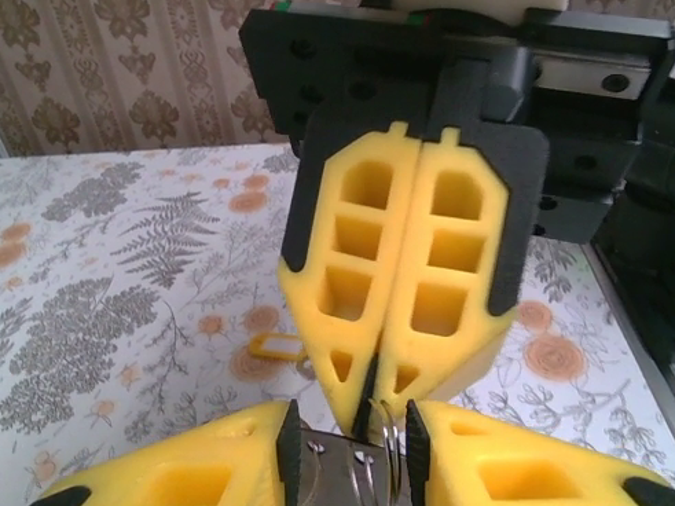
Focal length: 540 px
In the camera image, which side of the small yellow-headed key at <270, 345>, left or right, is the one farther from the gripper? left
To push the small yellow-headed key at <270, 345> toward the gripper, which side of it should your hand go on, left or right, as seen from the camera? left
